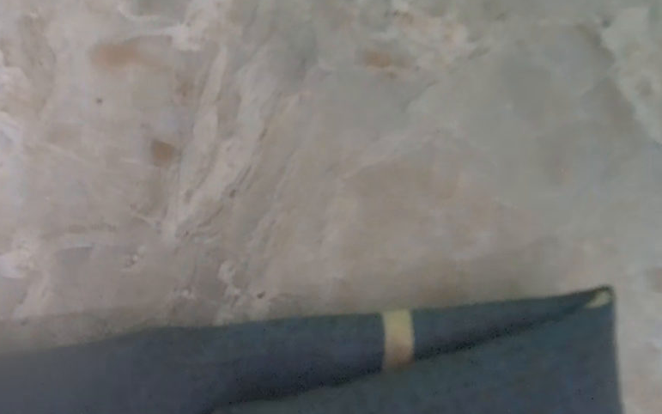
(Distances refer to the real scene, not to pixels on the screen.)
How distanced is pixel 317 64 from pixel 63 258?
2.20 inches

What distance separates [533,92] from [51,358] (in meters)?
0.095

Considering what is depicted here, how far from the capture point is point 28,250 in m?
0.096

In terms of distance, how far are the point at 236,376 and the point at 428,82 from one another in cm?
5.8

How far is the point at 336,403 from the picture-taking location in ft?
0.334

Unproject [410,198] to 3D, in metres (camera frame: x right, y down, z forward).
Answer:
(0.013, -0.001, 0.108)

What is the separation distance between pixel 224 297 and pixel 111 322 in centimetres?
2.1

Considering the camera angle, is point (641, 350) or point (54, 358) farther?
point (641, 350)

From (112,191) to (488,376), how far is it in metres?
0.072

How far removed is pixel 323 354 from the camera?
10.3 centimetres

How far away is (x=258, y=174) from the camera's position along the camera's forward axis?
10.3 centimetres

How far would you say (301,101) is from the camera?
0.103 metres

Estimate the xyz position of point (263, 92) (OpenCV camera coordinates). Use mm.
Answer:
(-13, -19, 102)

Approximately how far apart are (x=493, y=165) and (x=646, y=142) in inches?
1.00

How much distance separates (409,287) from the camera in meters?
0.109

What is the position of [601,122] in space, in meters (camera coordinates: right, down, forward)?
(0.044, -0.013, 0.112)

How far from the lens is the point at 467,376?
106 millimetres

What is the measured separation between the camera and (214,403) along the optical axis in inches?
3.93

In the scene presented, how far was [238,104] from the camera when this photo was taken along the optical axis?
10.1 cm
